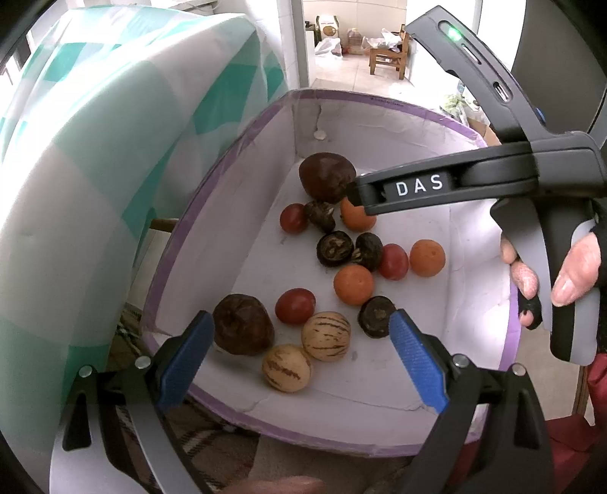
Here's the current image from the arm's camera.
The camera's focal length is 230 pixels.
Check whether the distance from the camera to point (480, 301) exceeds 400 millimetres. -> No
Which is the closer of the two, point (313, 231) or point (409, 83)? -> Point (313, 231)
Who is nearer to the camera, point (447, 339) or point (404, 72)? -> Point (447, 339)
